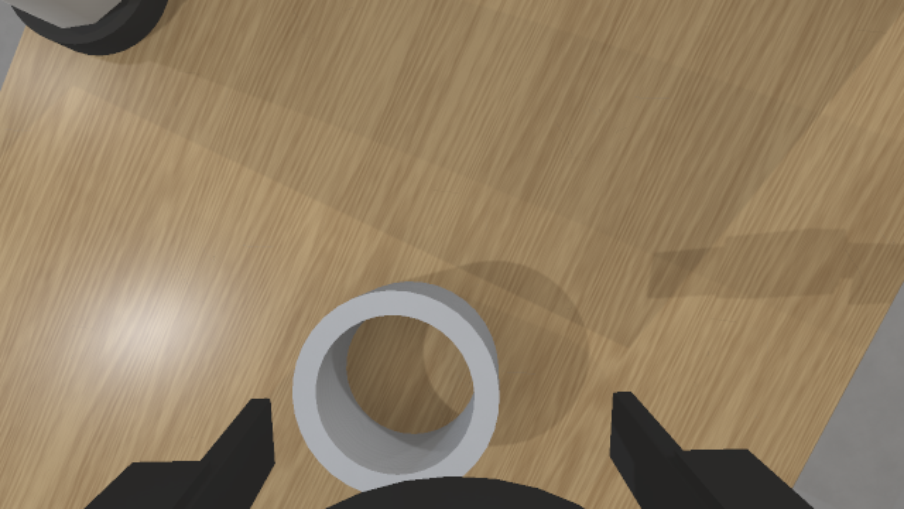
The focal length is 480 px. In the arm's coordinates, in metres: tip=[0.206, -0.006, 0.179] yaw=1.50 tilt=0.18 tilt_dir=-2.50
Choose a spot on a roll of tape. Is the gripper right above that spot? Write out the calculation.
Roll of tape: at (365, 439)
Where the gripper would land: (463, 354)
Error right in the image ≈ -0.053 m
Error up in the image ≈ -0.052 m
Image right, in the arm's axes = (cos(yaw), sin(yaw)) = (cos(1.50), sin(1.50)) = (0.071, 0.997)
Image up, in the arm's axes = (-sin(yaw), cos(yaw)) = (-0.997, 0.071)
Move = error right × image right + error up × image up = -0.053 × (0.071, 0.997) + (-0.052) × (-0.997, 0.071) = (0.048, -0.057) m
Goal = tip + move = (0.206, -0.006) + (0.048, -0.057) = (0.254, -0.063) m
Length of the move = √(0.048² + (-0.057)²) = 0.075 m
Lined up (within 0.02 m)? 0.075 ≥ 0.02, so no
